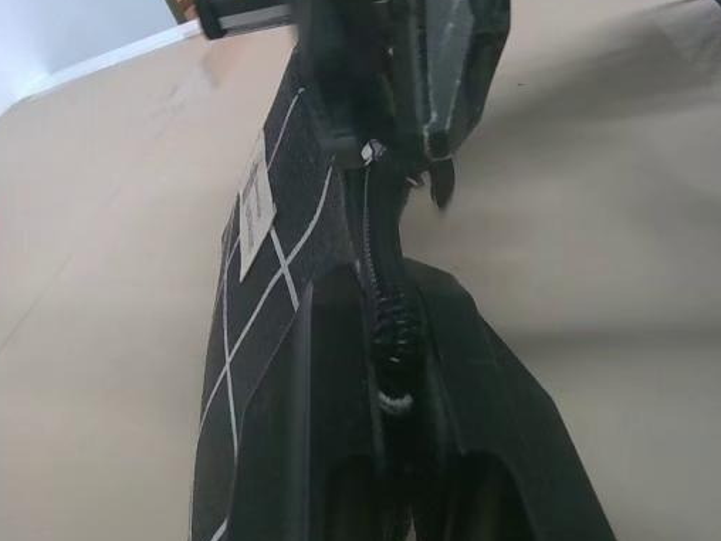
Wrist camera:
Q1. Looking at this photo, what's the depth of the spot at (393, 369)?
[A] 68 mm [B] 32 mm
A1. A

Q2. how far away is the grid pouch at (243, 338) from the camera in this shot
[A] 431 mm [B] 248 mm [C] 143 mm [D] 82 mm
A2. C

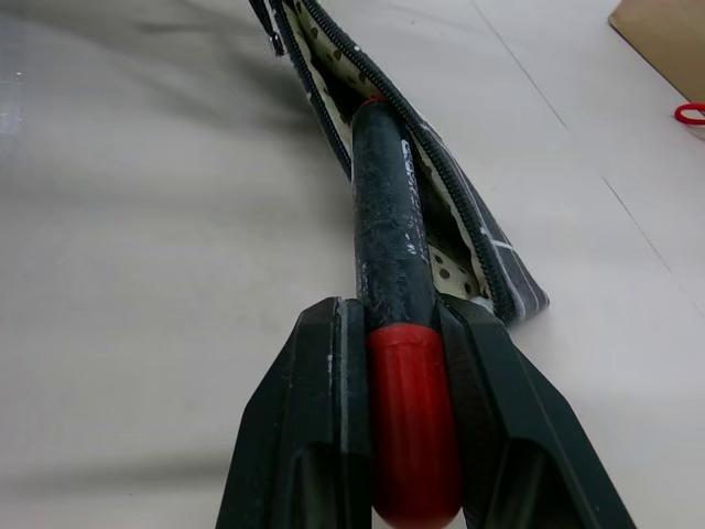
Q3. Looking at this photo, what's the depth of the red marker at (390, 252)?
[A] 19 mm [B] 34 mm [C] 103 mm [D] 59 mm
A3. C

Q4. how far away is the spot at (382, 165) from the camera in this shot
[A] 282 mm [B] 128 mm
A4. B

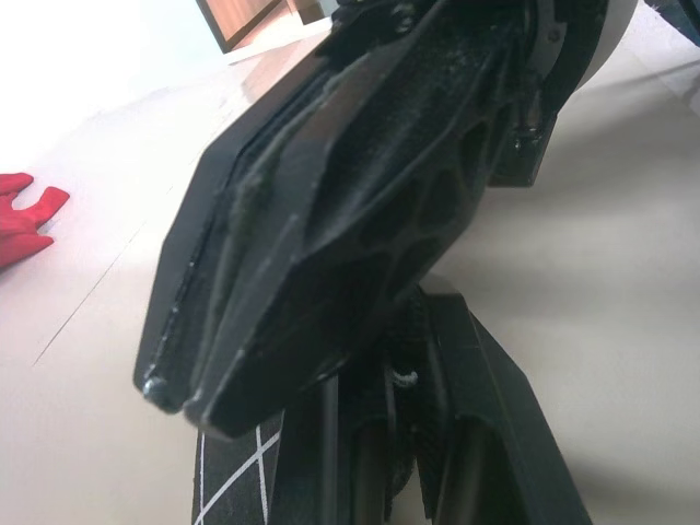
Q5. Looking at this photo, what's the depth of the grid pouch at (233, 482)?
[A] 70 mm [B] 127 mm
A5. A

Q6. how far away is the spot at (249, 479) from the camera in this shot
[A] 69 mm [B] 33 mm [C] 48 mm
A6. A

